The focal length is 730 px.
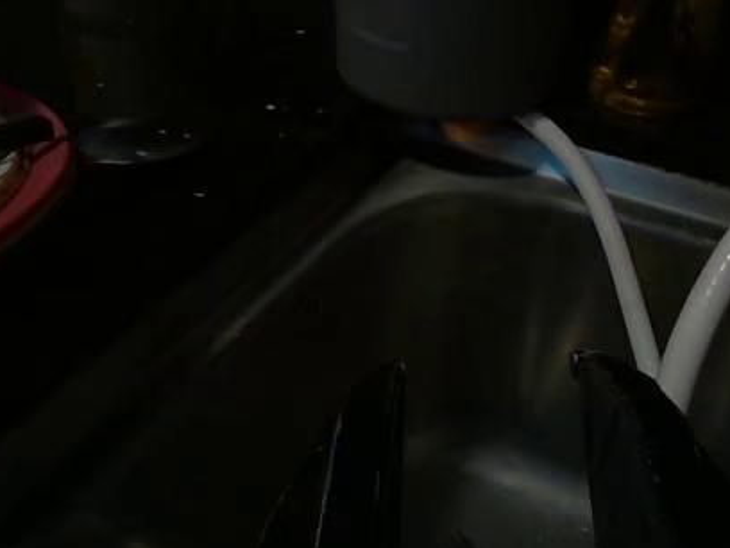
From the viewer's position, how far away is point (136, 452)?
0.721ft

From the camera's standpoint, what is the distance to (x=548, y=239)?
0.334 m

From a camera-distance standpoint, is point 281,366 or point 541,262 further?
point 541,262

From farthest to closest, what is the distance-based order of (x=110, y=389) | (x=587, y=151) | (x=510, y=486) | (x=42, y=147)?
1. (x=510, y=486)
2. (x=587, y=151)
3. (x=42, y=147)
4. (x=110, y=389)

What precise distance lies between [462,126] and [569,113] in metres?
0.052

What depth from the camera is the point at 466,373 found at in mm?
371

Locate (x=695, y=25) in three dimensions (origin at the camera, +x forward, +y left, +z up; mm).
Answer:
(311, -149, 112)

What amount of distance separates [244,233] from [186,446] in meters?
0.077

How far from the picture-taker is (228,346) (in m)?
0.253

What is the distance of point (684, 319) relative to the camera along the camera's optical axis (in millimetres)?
194

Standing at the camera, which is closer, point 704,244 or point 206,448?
point 206,448

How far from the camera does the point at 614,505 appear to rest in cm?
8.6

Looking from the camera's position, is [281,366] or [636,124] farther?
[636,124]

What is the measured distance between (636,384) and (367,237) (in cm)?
23.1

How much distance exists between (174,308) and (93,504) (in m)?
0.063

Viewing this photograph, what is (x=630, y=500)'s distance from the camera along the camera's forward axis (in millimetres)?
80

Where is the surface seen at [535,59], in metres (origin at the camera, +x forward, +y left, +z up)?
(0.315, -0.077, 0.096)

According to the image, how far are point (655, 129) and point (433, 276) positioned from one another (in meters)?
0.127

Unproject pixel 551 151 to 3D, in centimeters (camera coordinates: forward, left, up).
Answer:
(32.7, -8.7, 5.7)

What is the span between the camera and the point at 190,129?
12.23 inches

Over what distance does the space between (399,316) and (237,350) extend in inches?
4.00

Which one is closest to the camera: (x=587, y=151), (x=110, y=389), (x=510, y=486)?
(x=110, y=389)

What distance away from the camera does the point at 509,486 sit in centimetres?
39.5
